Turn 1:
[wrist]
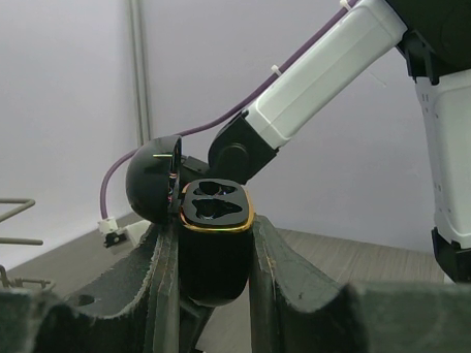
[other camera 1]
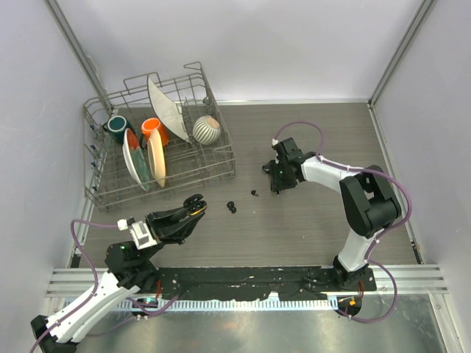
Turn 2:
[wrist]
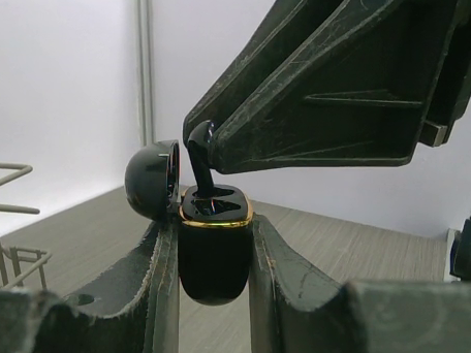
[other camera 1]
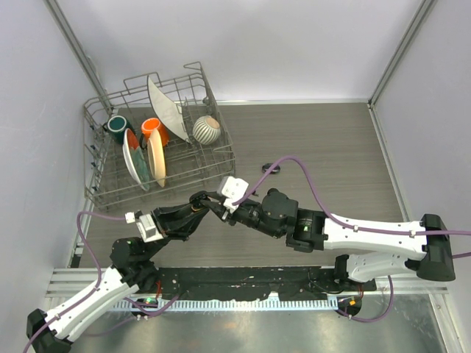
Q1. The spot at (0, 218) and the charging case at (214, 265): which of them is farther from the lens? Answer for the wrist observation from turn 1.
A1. The spot at (0, 218)

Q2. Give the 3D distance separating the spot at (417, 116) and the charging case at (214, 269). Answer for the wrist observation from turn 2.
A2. 0.09 metres

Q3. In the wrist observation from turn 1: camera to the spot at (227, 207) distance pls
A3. 0.13 metres

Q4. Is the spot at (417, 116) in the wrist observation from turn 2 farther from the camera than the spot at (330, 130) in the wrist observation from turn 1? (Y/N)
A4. N

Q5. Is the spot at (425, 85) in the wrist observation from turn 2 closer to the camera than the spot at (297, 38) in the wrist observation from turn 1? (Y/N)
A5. Y

